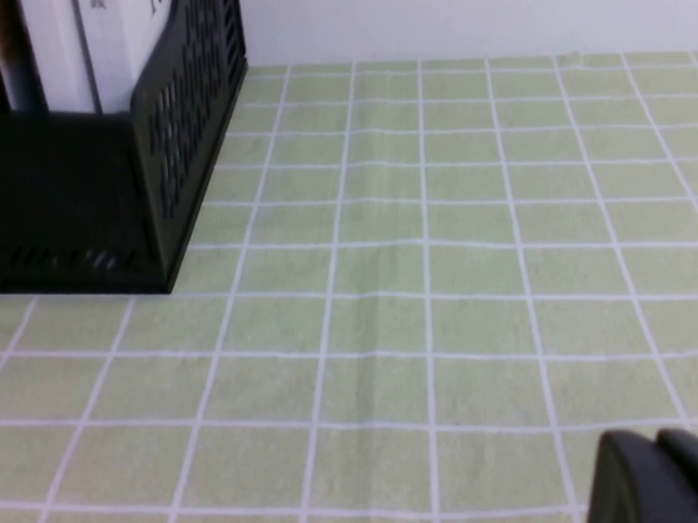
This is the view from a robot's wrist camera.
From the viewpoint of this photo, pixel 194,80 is 43.0 centimeters away.
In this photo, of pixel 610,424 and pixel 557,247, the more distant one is pixel 557,247.
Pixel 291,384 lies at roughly 33.4 centimeters from the camera.
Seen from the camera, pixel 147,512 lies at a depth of 28.8 centimeters.
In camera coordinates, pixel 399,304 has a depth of 37.4 centimeters.
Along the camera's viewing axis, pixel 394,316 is 36.6 centimeters out.
